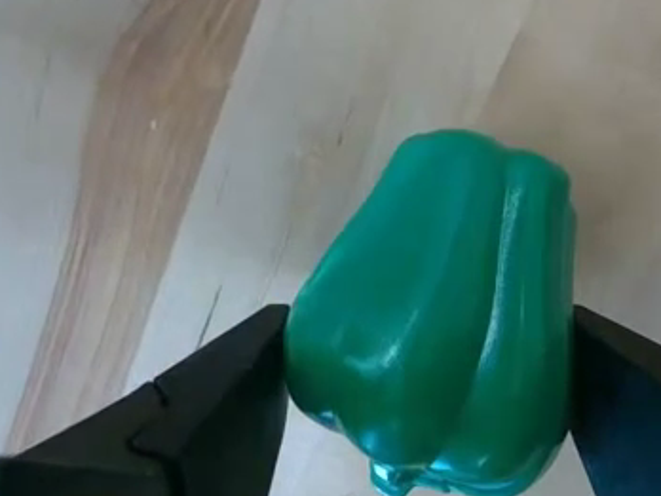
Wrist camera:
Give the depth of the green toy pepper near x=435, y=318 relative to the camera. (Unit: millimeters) 90mm
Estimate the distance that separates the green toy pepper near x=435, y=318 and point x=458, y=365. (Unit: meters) 0.008m
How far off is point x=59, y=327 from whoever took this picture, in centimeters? 12.4cm
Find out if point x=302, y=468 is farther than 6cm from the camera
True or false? True
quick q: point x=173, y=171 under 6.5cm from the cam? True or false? False
